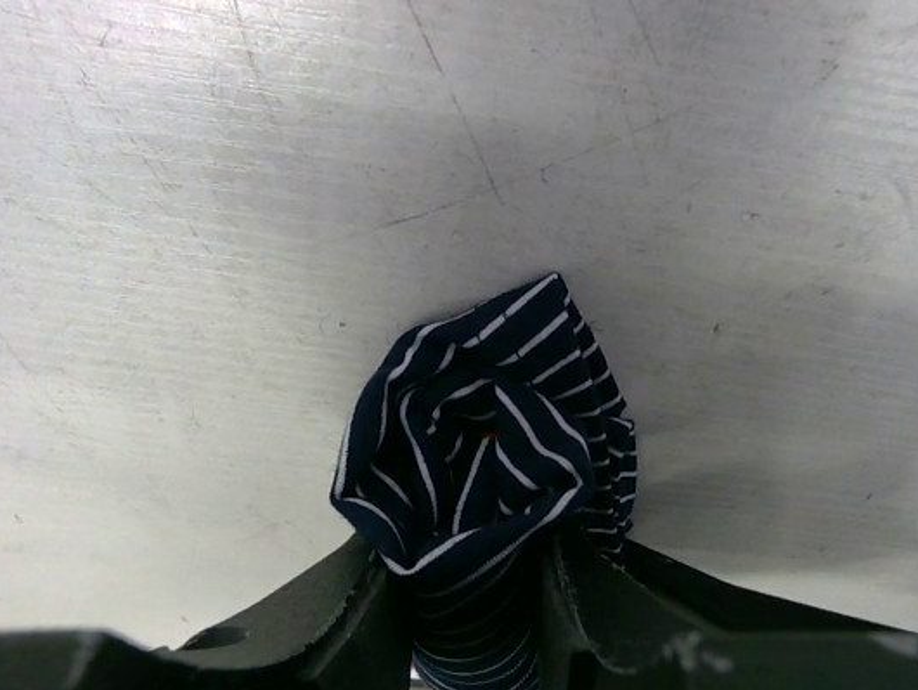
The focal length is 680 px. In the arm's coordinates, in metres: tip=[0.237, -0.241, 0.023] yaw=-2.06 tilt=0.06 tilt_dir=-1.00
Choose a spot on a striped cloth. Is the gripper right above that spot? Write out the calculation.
Striped cloth: at (487, 434)
Going straight down, the gripper lands at: (482, 502)
Error right in the image ~ 0.002 m
Error up in the image ~ 0.024 m
Image right, in the arm's axes = (cos(yaw), sin(yaw)) = (cos(-2.06), sin(-2.06)) = (-0.470, -0.883)
Image up, in the arm's axes = (-sin(yaw), cos(yaw)) = (0.883, -0.470)
Move = error right * image right + error up * image up = 0.002 * (-0.470, -0.883) + 0.024 * (0.883, -0.470) = (0.020, -0.013) m
New position = tip + move = (0.237, -0.241) + (0.020, -0.013) = (0.257, -0.254) m
Distance to move = sqrt(0.020**2 + (-0.013)**2) = 0.024 m
Lined up (within 0.02 m)? 0.024 >= 0.02, so no
